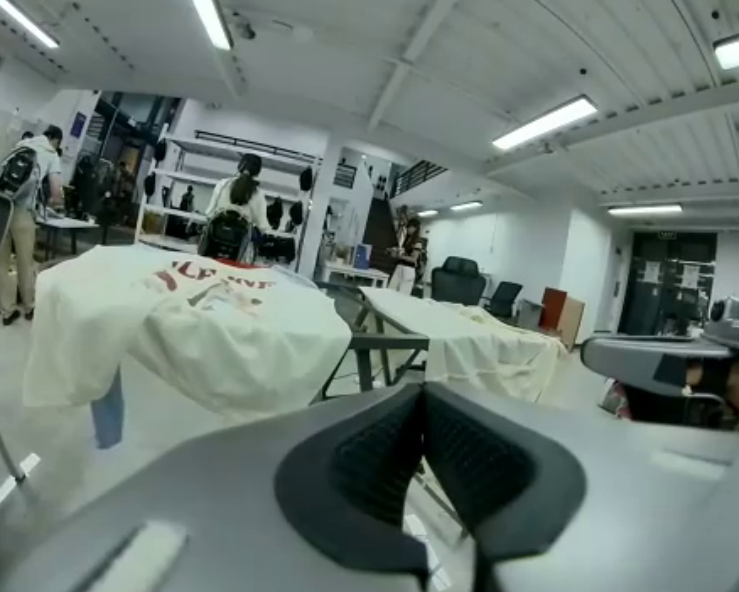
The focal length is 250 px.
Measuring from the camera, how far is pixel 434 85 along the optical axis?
2.063m

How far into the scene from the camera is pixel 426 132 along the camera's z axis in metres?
3.177

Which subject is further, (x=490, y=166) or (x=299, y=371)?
(x=490, y=166)

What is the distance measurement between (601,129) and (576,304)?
2769 mm

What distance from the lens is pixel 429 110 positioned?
2585mm

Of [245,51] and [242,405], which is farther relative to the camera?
[245,51]

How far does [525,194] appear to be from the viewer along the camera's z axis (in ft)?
12.771

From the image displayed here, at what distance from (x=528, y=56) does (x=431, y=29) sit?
0.868 m

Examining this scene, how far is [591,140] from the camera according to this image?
1.728m

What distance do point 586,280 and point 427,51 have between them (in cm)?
436.3

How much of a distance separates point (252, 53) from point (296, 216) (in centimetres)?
200.1

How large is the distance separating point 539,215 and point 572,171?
43.76 inches

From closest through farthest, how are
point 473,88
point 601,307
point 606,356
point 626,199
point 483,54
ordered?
point 606,356, point 483,54, point 473,88, point 626,199, point 601,307

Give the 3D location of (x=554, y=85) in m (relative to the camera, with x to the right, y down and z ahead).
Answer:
(1.602, -1.893, 1.425)

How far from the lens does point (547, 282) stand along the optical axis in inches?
141.95

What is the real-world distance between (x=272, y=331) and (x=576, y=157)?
159.37 inches

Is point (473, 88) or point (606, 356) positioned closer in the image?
point (606, 356)

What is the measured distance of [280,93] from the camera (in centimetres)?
289.5

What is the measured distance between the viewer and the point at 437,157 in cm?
350.2

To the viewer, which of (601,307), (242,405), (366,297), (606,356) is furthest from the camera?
(601,307)

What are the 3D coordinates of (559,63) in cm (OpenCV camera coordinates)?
(146.6, -187.7, 116.8)

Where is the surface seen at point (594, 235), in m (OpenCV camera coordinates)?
(4.000, -0.994, 3.366)

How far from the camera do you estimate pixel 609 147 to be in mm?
1885
